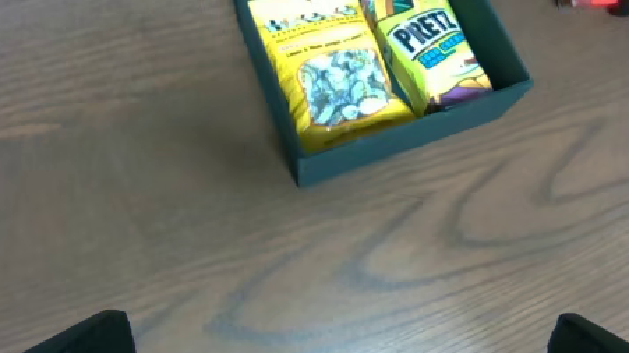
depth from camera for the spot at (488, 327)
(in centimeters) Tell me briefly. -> The spot at (488, 327) is at a depth of 37.4 cm.
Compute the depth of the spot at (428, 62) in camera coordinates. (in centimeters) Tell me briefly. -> Measured from the camera, the spot at (428, 62) is 38.8 cm away.
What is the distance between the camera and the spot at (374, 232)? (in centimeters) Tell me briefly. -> The spot at (374, 232) appears at a camera distance of 39.5 cm.
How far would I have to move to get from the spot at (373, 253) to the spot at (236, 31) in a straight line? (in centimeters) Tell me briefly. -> The spot at (373, 253) and the spot at (236, 31) are 25.2 cm apart.
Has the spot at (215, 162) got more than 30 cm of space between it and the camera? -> Yep.
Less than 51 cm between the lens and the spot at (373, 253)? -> Yep.
